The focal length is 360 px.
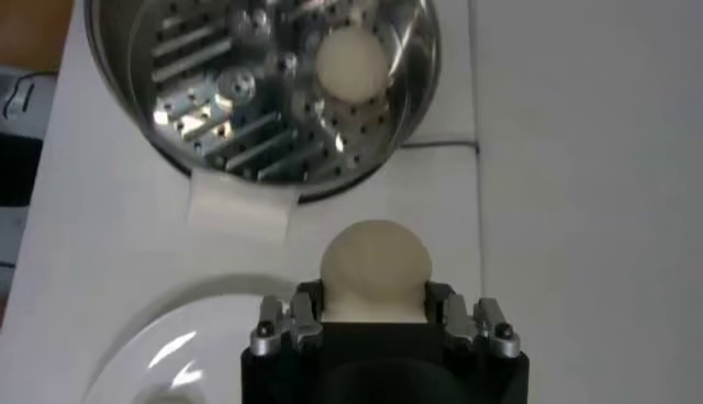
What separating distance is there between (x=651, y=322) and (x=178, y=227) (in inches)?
29.36

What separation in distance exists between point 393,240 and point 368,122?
194 mm

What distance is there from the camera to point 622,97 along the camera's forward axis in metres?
0.676

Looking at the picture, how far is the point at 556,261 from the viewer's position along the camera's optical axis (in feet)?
1.875

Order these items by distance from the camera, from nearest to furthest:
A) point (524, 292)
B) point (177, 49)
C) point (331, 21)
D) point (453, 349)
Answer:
point (453, 349), point (177, 49), point (331, 21), point (524, 292)

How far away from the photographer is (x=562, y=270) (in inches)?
22.48

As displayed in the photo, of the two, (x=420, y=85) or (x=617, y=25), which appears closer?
(x=420, y=85)

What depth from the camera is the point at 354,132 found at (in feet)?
1.245

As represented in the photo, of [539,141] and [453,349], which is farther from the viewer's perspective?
[539,141]

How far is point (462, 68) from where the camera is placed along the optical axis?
2.006 feet

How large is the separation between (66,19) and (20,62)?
0.203 metres

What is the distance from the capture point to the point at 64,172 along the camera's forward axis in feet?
1.447

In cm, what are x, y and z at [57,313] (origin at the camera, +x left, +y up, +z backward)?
(34.3, -12.6, -41.0)

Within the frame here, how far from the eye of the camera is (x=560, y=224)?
0.587 m

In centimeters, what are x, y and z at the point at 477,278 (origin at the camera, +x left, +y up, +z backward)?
(-18.2, -11.2, -53.6)

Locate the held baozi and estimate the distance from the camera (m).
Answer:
(374, 269), 0.215 m

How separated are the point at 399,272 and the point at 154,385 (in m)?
0.365

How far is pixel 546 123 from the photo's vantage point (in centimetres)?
62.1
